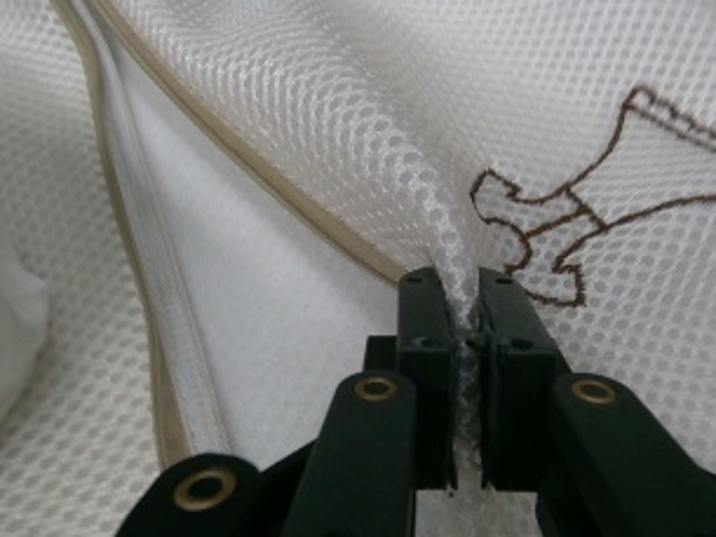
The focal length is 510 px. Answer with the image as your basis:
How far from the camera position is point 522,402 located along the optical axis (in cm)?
7.3

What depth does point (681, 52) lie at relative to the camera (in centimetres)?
16.4

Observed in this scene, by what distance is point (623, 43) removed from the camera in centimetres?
16.9

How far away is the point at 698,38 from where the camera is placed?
164 millimetres

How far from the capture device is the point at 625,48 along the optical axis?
169 millimetres

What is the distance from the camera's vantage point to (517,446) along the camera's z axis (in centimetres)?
7.4

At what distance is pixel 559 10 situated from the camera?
17.5cm

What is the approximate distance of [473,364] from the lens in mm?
86

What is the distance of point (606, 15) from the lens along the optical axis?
0.171 m
